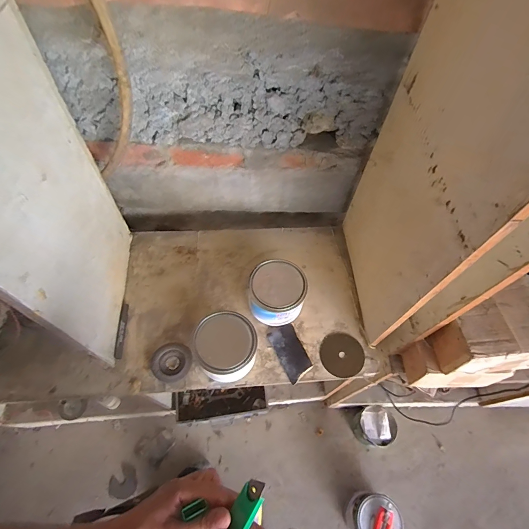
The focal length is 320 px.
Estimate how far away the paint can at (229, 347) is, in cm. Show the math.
Edge pixels: (224, 311), (224, 383)
Real size: about 15.6 cm
Size in the image = 383 - 311 = 72 px
Distance from the camera = focal length * real size / size in the image = 320 * 15.6 / 72 = 69.3 cm
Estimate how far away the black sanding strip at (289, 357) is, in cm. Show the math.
Edge pixels: (270, 327), (297, 381)
Real size: about 14.2 cm
Size in the image = sqrt((297 - 270)^2 + (381 - 327)^2) = 60 px
Distance from the camera = focal length * real size / size in the image = 320 * 14.2 / 60 = 75.7 cm
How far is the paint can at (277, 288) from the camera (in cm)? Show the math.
Edge pixels: (276, 259), (276, 326)
Real size: about 16.1 cm
Size in the image = 326 - 259 = 67 px
Distance from the camera = focal length * real size / size in the image = 320 * 16.1 / 67 = 76.9 cm
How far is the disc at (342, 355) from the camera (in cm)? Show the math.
Edge pixels: (319, 355), (365, 355)
Real size: about 10.9 cm
Size in the image = 365 - 319 = 46 px
Distance from the camera = focal length * real size / size in the image = 320 * 10.9 / 46 = 75.8 cm
